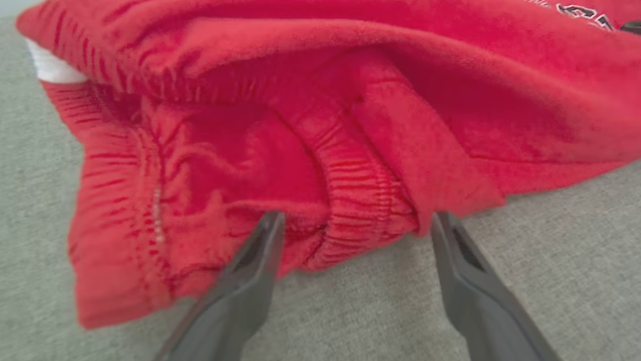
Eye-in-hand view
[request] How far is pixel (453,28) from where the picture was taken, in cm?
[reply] Pixel (453,28) sits about 11.7 centimeters away.
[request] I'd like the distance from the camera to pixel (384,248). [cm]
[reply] It's 12.0 centimeters away.
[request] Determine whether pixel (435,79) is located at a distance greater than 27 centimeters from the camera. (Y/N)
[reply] N
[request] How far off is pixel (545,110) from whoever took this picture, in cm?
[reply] 11.5 centimeters from the camera.
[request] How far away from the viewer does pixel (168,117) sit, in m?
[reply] I'd estimate 0.108 meters.
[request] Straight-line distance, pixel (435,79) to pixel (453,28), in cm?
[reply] 2.0 centimeters or so.
